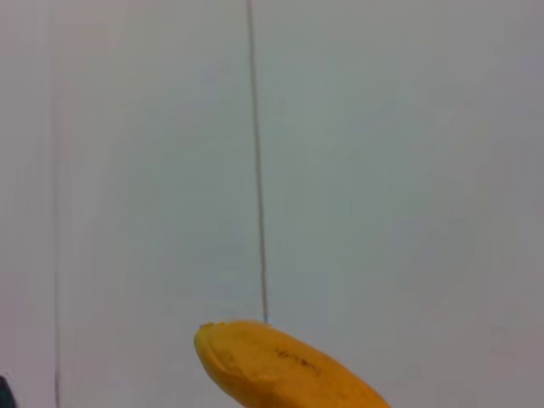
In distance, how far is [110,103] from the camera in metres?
0.65

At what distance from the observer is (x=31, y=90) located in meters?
0.75

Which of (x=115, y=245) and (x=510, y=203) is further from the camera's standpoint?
(x=115, y=245)

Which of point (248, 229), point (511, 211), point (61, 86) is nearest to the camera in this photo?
point (511, 211)

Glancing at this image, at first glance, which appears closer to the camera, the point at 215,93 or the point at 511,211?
the point at 511,211

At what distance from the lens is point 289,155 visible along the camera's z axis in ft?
1.68

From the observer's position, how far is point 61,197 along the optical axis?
70.8 centimetres

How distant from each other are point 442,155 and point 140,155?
0.36 meters

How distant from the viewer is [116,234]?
0.65 metres

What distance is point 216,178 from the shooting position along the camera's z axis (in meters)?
0.56

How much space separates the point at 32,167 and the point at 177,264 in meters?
0.30

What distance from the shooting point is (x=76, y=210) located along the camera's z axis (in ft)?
2.27

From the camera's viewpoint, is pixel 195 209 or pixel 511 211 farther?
pixel 195 209

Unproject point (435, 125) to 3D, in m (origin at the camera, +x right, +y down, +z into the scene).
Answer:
(0.136, -0.069, 0.445)

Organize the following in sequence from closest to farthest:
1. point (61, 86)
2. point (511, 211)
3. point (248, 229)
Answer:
1. point (511, 211)
2. point (248, 229)
3. point (61, 86)

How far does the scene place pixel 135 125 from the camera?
0.63 meters

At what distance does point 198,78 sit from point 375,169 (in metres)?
0.23

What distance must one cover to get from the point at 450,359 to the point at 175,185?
342 mm

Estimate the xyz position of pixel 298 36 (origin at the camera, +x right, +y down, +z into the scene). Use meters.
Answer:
(0.021, -0.168, 0.515)

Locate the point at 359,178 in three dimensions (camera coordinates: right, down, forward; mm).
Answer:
(76, -25, 478)

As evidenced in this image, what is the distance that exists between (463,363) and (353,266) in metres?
0.12

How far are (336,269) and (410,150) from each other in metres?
0.13

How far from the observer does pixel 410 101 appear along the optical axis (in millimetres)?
456
